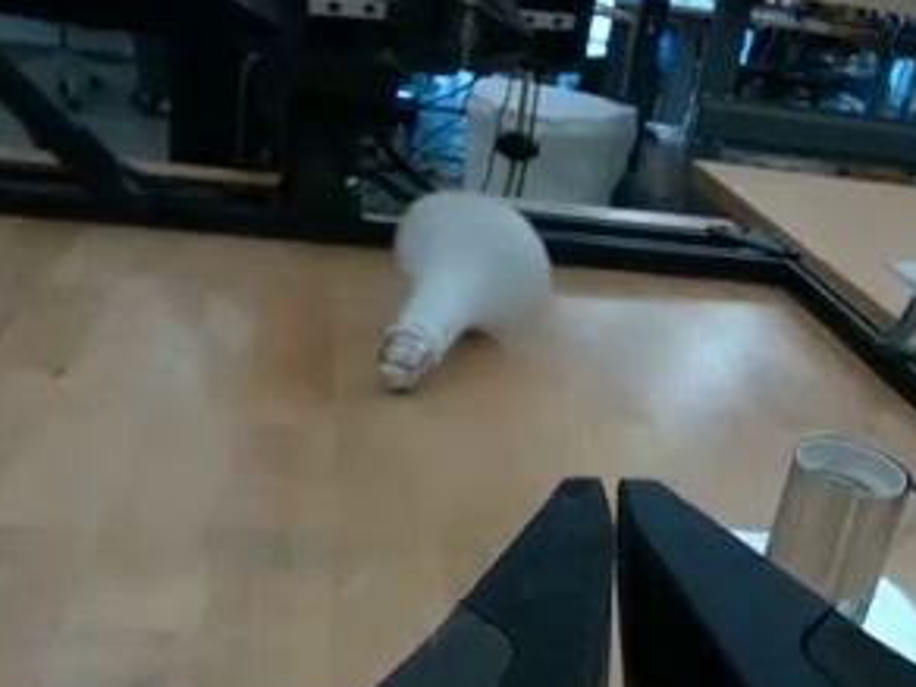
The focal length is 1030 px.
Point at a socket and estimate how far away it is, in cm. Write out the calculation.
Location: (845, 525)
Opposite edges: (778, 504), (888, 542)
Span in the image = √((888 - 778)² + (542 - 504)²) = 116 px
Actual span ≈ 3.7 cm
Depth = focal length × actual span / span in the image = 1030 × 3.7 / 116 = 32.9 cm
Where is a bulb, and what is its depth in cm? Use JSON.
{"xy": [450, 271], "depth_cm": 59.1}
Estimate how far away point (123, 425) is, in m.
0.458
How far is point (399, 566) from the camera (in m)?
0.387
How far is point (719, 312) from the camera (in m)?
0.729
